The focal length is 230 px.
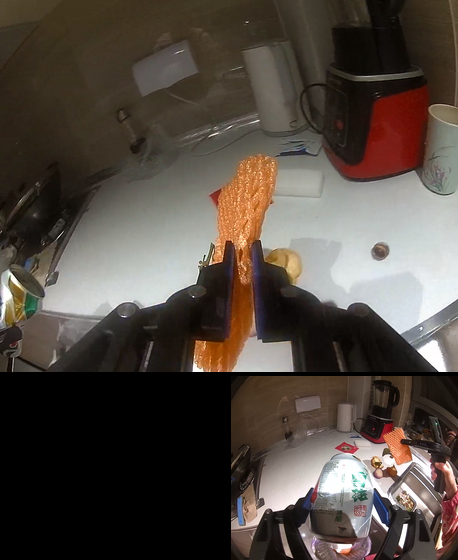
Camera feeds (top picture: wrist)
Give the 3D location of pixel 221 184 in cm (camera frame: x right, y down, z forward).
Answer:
(-1.7, -0.2, 51.2)

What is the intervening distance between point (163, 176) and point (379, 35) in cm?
62.1

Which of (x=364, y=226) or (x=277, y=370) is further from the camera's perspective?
(x=364, y=226)

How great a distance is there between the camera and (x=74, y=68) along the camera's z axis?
0.577 m

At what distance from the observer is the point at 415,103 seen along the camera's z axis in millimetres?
259

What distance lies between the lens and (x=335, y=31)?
0.290m

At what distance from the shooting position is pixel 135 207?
56.6cm

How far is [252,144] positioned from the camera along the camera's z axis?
61.6 cm

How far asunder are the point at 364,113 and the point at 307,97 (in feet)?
0.906

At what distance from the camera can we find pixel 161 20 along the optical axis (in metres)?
0.525

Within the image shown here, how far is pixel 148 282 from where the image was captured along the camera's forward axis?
35.8cm

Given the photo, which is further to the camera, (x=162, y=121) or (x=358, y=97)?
(x=162, y=121)

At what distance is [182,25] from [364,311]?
2.399 ft

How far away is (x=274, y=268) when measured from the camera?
95mm

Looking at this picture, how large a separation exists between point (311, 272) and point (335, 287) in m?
0.040

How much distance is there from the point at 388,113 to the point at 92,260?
67.2 cm

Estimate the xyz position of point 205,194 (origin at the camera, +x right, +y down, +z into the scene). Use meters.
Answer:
(-0.051, 0.019, 0.503)

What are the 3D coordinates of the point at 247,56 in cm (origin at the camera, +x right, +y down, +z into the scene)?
(4.2, -32.0, 49.6)

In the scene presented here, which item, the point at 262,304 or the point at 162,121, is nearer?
the point at 262,304

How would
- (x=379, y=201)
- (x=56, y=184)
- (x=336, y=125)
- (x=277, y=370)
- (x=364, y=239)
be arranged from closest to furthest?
(x=277, y=370)
(x=364, y=239)
(x=379, y=201)
(x=336, y=125)
(x=56, y=184)

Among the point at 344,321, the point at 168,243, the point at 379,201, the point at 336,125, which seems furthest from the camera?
the point at 168,243

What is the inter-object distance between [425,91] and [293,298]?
0.406 m

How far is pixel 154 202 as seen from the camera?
0.553 m
